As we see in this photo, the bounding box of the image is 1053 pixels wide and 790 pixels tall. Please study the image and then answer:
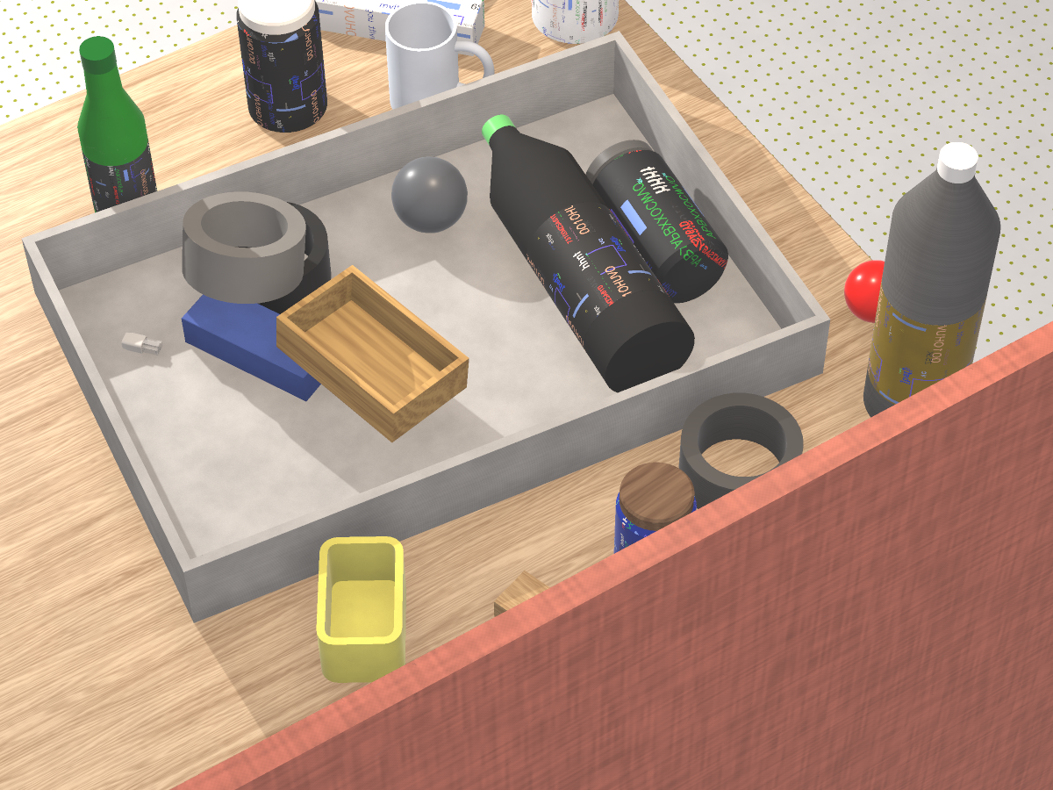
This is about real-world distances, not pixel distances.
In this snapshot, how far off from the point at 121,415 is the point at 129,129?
0.831 ft

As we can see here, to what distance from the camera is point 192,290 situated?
230.9cm

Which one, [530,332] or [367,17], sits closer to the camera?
[530,332]

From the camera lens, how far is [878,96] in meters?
3.50

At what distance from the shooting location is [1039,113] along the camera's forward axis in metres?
3.47

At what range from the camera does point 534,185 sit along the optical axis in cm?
226.6

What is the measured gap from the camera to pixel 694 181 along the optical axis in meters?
2.35

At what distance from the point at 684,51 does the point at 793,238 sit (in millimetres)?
1251

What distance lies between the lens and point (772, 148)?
3.44 m

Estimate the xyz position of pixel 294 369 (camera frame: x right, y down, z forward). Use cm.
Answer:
(-20.3, -2.2, 220.7)

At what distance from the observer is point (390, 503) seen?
6.863 ft

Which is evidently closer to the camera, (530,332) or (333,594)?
(333,594)

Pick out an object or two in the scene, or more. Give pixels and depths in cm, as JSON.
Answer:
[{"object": "mug", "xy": [425, 52], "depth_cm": 236.7}, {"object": "block", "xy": [246, 342], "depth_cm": 222.6}]

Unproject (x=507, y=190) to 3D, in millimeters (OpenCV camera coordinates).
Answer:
(-17, -185, 2283)

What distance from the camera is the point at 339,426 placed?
221.2 centimetres

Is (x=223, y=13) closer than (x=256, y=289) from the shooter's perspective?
No

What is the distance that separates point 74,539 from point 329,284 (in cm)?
31.3

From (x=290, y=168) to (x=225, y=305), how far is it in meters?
0.16
